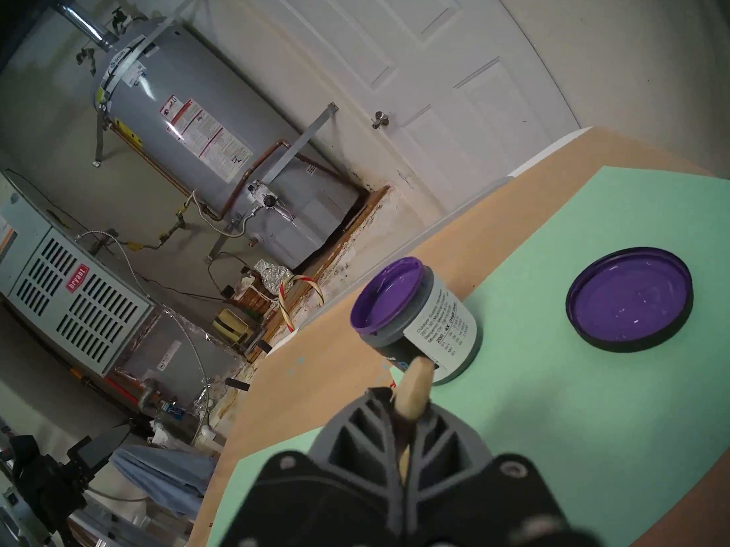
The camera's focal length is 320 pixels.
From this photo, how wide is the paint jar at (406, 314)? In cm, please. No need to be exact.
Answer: 7 cm
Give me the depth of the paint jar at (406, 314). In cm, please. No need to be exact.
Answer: 21 cm
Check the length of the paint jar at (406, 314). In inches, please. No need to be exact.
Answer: 4 in
